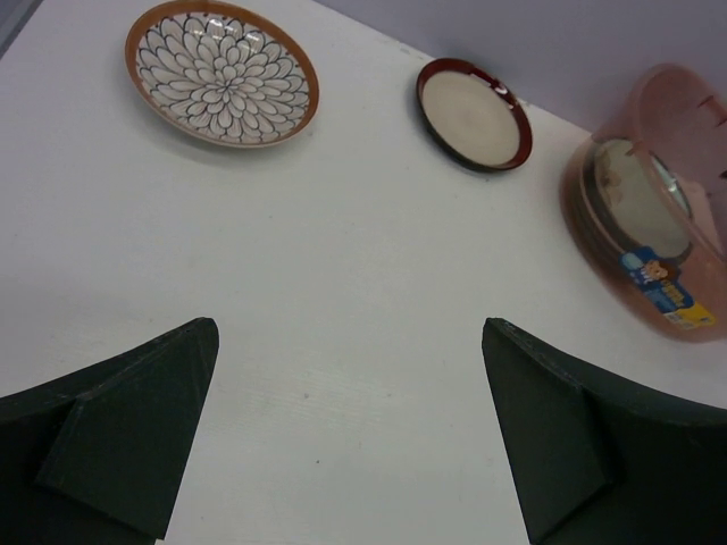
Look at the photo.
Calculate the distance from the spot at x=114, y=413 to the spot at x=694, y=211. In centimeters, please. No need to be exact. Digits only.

98

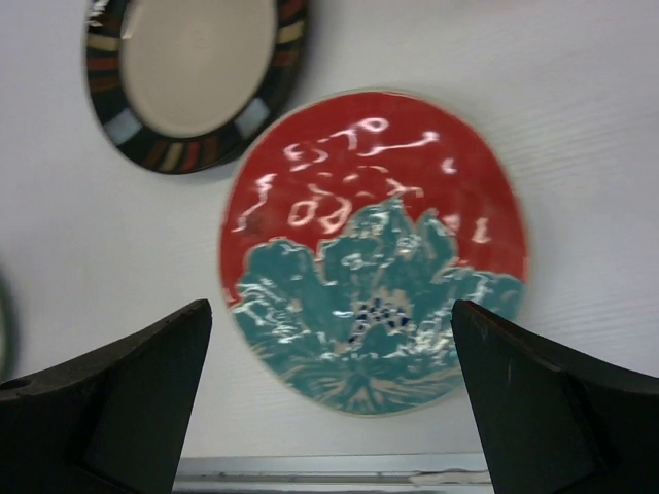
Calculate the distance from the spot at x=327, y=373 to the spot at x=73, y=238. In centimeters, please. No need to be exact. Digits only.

30

